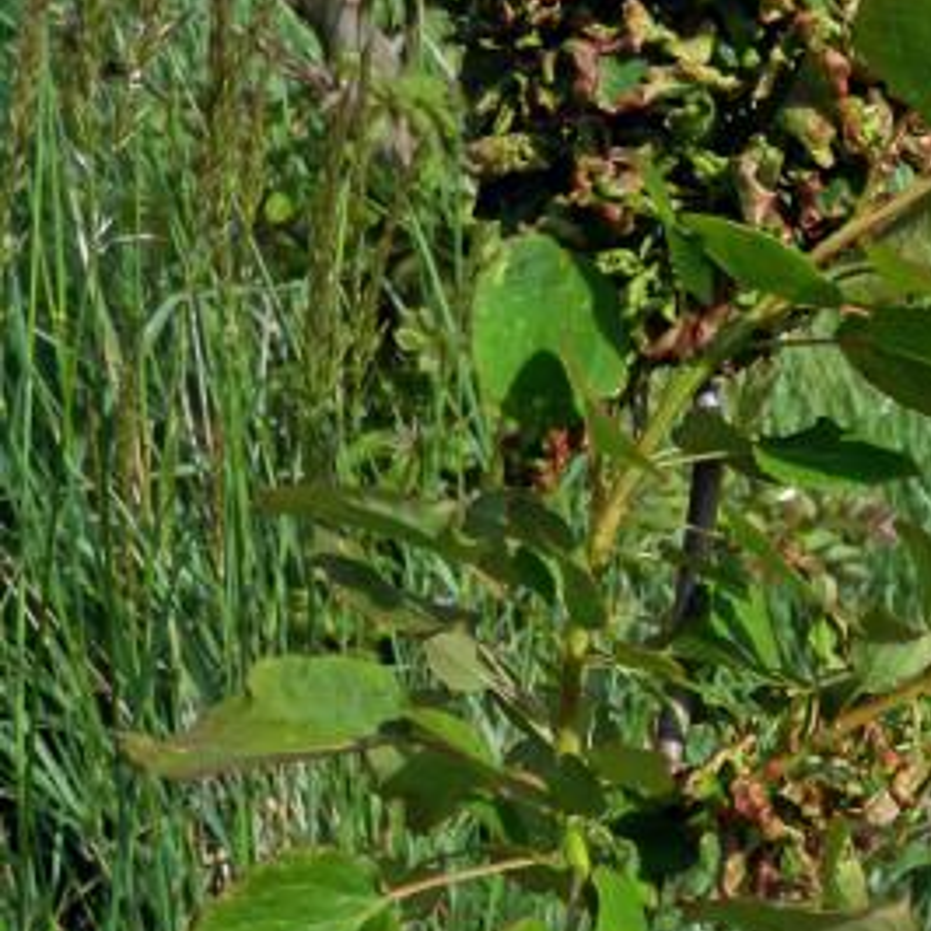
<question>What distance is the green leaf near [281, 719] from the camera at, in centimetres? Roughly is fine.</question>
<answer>It's about 94 cm away.</answer>
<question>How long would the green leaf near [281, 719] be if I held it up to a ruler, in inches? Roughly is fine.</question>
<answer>Around 3 in, longest side.</answer>
